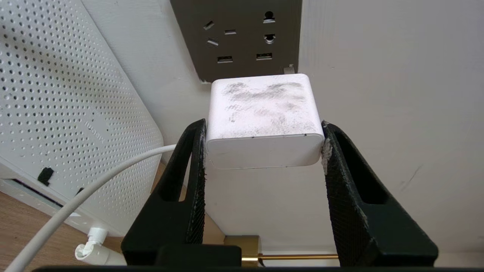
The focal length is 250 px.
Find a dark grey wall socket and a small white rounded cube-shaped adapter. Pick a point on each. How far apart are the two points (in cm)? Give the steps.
Dark grey wall socket: at (241, 32), depth ≈ 16.4 cm
Small white rounded cube-shaped adapter: at (264, 130), depth ≈ 12.0 cm
Difference across the image ≈ 6.8 cm
Depth difference = 16.4 - 12.0 = 4.4 cm
Distance = sqrt(difference across the image^2 + depth difference^2) = sqrt(6.8^2 + 4.4^2) = 8.1 cm
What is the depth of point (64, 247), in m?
0.19
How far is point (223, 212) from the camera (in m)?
0.53
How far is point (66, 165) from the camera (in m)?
0.16
